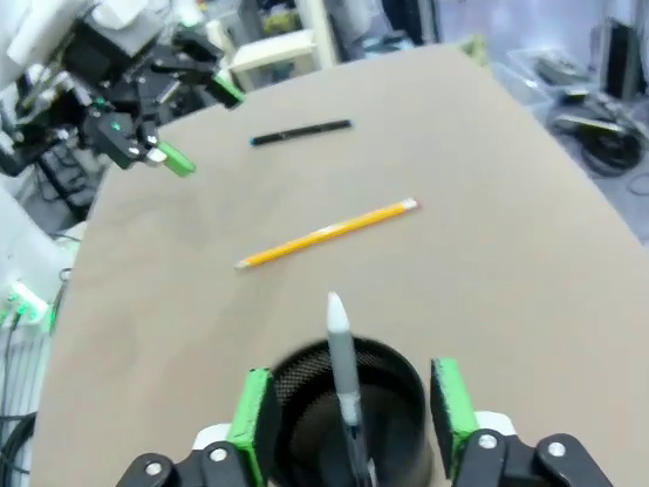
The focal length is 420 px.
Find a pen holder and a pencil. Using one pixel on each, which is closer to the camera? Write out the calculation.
Pen holder: pixel (312, 471), depth: about 23.3 cm
Pencil: pixel (395, 210), depth: about 38.6 cm
Comparison: 23.3 < 38.6
Closer to the camera: pen holder
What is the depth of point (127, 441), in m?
0.30
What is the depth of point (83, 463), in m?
0.29
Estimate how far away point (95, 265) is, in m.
0.45
